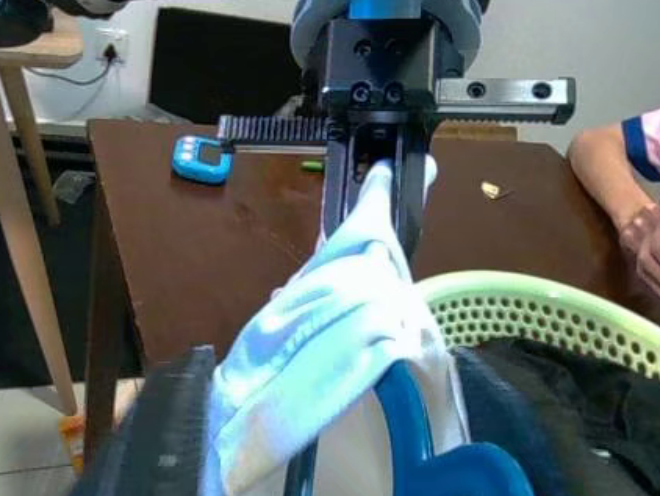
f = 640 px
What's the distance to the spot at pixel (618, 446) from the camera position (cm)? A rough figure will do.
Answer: The spot at pixel (618, 446) sits about 45 centimetres away.
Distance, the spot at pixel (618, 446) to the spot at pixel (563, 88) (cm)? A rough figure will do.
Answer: Roughly 33 centimetres.
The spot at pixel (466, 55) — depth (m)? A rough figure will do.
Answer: Looks like 0.24 metres.
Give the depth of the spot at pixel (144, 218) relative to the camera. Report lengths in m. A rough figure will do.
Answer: 0.61 metres or so.
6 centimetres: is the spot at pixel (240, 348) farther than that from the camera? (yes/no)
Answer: Yes
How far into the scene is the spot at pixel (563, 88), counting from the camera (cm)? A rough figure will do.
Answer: The depth is 21 centimetres.
